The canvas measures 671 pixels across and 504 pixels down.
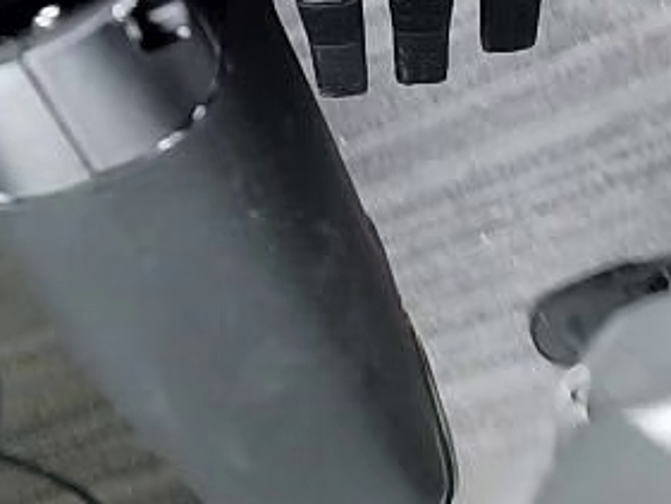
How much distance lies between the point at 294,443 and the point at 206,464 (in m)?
0.010

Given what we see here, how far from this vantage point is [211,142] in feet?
0.204

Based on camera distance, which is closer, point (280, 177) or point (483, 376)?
point (280, 177)

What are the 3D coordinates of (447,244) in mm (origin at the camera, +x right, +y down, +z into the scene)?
(95, -7, 609)

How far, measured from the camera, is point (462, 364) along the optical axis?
24.63 inches

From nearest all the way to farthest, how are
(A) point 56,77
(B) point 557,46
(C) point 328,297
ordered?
(A) point 56,77 → (C) point 328,297 → (B) point 557,46

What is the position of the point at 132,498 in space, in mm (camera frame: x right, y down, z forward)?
(-202, 242, 754)

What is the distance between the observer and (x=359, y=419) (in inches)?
3.37

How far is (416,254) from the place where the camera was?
620mm

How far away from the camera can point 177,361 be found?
0.242 feet

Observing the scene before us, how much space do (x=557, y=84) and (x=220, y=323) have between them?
54.0 cm

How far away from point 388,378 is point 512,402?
0.561 metres

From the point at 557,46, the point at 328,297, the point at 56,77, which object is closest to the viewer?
the point at 56,77

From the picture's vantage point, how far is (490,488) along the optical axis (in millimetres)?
638

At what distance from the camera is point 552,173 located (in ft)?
1.879

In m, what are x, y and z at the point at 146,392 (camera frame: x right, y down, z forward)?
(-0.019, 0.014, 0.077)

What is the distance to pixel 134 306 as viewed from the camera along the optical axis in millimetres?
69

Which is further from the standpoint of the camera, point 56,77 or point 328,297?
point 328,297

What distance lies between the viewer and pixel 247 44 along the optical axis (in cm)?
6.4

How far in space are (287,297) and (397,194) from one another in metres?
0.548

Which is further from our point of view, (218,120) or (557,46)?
(557,46)

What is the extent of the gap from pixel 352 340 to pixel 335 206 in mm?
15

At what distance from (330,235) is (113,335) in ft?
0.076
